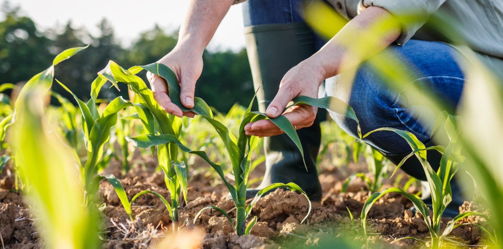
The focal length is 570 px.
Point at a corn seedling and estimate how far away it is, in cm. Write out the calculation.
Pixel: (235, 146)
Edges: (130, 138), (308, 198)
Apparent size = sqrt((308 - 130)**2 + (198 - 138)**2) = 188 px
Real size ~ 28.2 cm
Depth = focal length * real size / apparent size = 570 * 28.2 / 188 = 85.5 cm
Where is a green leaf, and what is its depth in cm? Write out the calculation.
Pixel: (173, 139)
Edges: (128, 137), (237, 192)
Apparent size = sqrt((237 - 128)**2 + (192 - 137)**2) = 122 px
Real size ~ 18.1 cm
Depth = focal length * real size / apparent size = 570 * 18.1 / 122 = 84.6 cm
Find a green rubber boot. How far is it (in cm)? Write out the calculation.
Pixel: (268, 77)
Edges: (273, 24), (312, 200)
Apparent size = sqrt((312 - 273)**2 + (200 - 24)**2) = 180 px
Real size ~ 39.7 cm
Depth = focal length * real size / apparent size = 570 * 39.7 / 180 = 125.7 cm
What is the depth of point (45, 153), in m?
0.54
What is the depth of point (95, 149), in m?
0.99
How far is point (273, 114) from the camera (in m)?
0.82
